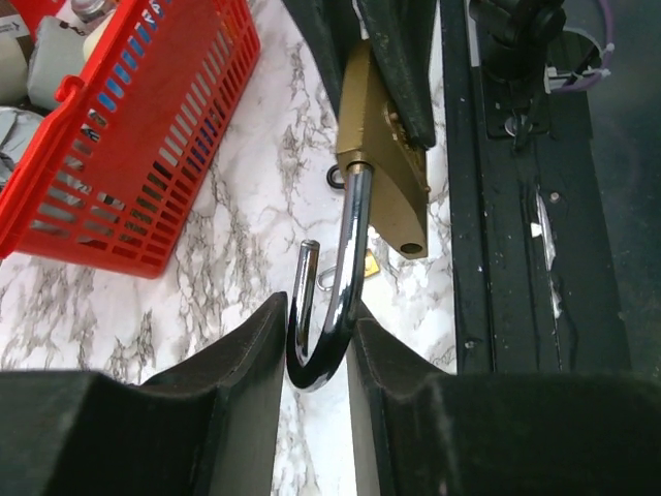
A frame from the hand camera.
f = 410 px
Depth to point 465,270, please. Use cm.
45.0 centimetres
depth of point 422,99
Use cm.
13.5 centimetres
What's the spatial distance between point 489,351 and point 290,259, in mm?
247 millimetres
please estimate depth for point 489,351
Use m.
0.420 metres
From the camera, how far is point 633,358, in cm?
38.4 centimetres
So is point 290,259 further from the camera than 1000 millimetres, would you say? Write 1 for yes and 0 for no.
0
